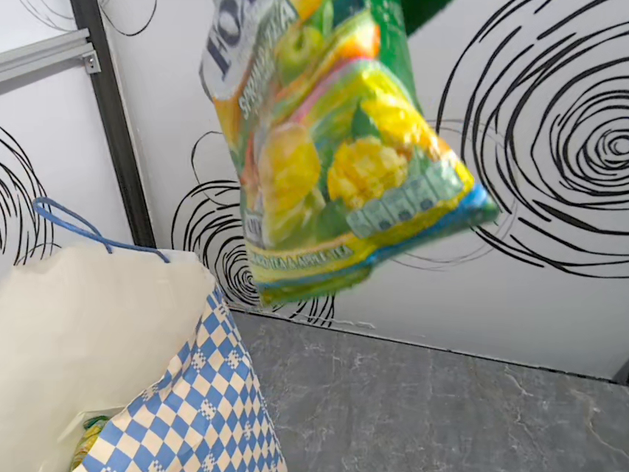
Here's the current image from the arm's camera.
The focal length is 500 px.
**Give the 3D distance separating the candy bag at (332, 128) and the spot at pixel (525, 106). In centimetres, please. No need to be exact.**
48

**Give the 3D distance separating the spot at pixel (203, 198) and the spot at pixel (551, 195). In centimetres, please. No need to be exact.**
48

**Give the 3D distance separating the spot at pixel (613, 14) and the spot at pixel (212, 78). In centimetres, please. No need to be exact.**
45

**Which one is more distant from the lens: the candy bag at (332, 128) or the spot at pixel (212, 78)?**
spot at pixel (212, 78)

